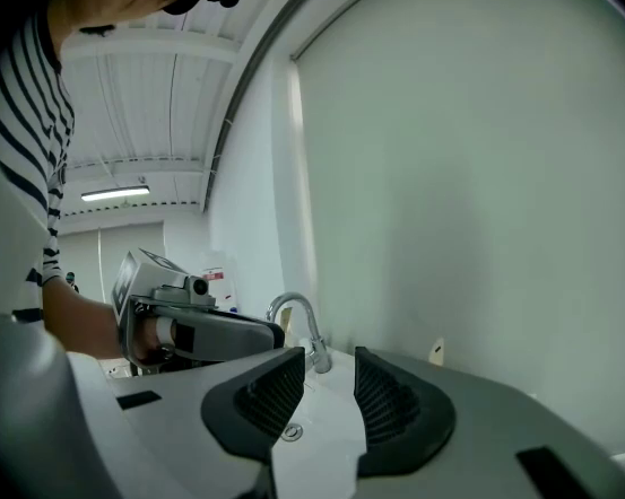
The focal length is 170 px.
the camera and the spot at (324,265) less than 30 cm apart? no
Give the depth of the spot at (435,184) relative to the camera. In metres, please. Roughly 0.352 m from the viewpoint.
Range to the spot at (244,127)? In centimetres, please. 110.7 cm or so.
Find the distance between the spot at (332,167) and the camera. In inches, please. It's 25.1 in away.
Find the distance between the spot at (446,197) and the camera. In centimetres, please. That's 33.3 cm.
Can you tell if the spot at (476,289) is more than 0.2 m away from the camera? yes
